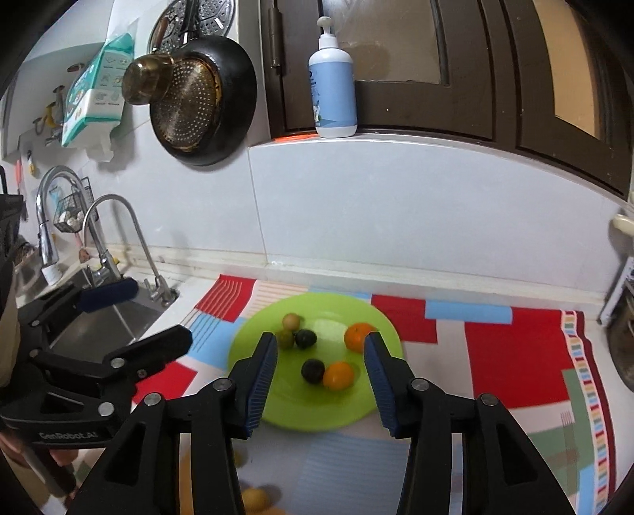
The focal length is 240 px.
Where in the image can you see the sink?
(103, 321)

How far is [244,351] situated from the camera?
11.66 inches

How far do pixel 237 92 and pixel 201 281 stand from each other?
372 mm

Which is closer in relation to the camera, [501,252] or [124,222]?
[501,252]

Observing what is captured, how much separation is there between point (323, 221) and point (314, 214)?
0.058 feet

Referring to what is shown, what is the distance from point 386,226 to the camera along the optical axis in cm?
32.8

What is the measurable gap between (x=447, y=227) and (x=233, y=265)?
36.7 cm

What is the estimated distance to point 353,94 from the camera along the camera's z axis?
257 millimetres

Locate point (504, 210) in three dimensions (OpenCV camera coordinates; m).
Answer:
(0.251, -0.085, 0.256)

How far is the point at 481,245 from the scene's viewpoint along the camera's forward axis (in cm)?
29.6

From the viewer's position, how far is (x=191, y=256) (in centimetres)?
47.4

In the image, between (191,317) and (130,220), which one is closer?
(191,317)

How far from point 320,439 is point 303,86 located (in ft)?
1.543

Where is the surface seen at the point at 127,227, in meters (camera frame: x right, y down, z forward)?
(-0.536, -0.124, 0.511)

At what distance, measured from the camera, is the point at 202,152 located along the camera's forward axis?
304mm

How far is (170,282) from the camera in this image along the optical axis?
0.480m

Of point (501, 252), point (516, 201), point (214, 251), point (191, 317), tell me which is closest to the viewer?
point (516, 201)

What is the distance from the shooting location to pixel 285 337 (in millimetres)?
303
